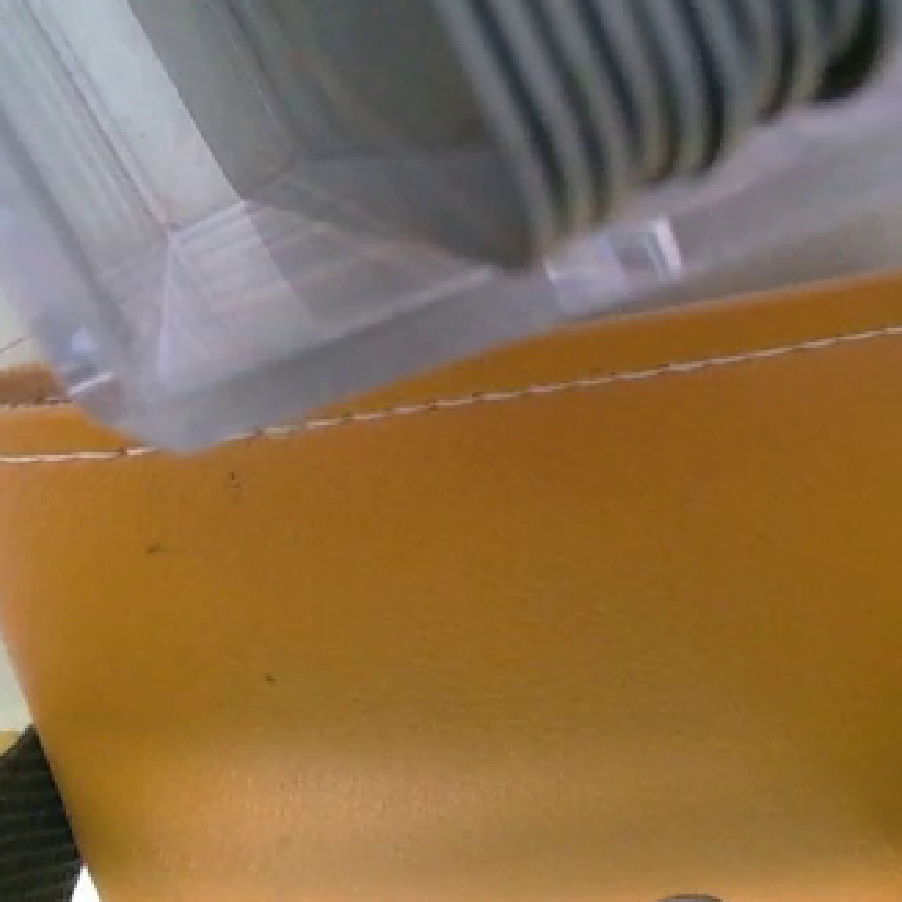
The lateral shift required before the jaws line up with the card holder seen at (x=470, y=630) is 0.004 m left.
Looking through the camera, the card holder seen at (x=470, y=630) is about 0.077 m away.
